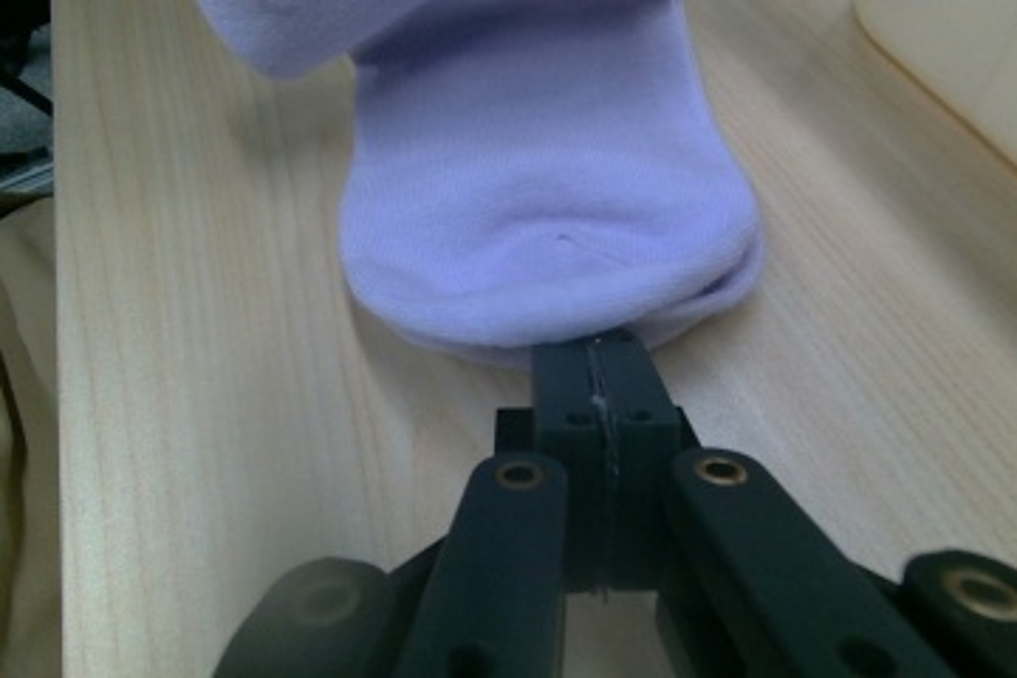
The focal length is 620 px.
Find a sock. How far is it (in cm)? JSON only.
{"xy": [552, 207], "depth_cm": 10.6}
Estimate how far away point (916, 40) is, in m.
0.14
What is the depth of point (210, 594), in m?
0.11
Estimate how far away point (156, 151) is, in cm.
16.4
